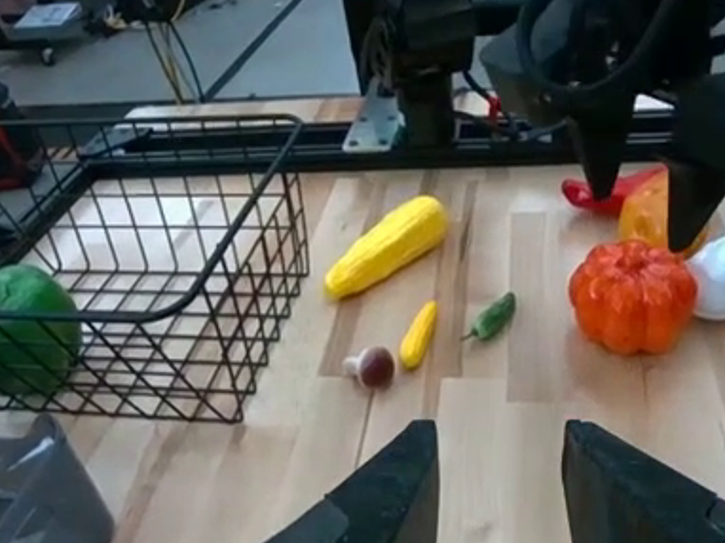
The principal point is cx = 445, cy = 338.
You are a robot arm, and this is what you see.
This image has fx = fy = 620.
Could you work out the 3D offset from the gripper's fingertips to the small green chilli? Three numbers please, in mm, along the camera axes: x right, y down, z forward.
[23, -32, 324]
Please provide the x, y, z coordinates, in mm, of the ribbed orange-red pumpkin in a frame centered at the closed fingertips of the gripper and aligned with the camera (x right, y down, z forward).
[107, -44, 271]
